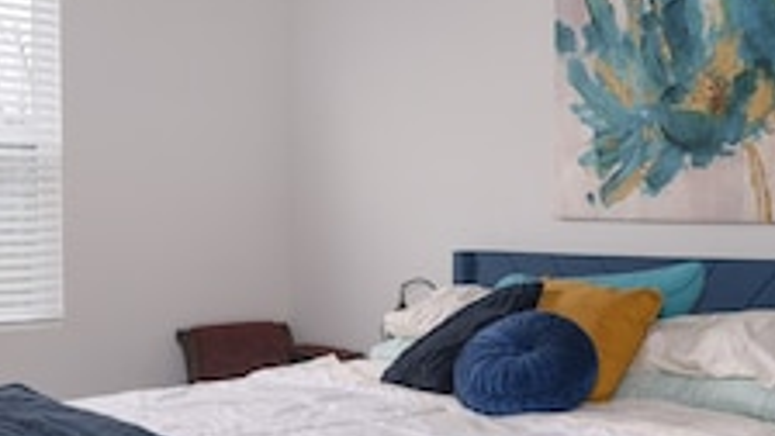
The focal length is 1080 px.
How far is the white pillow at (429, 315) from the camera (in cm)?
392.2
